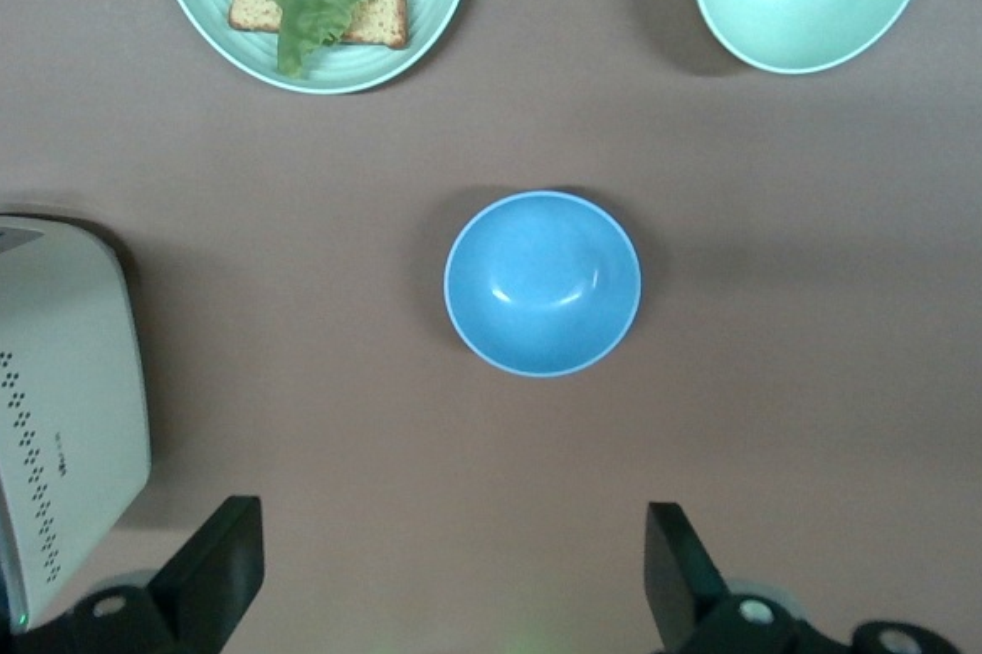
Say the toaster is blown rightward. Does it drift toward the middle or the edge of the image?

the middle

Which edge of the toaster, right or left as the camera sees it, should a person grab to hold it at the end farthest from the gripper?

left

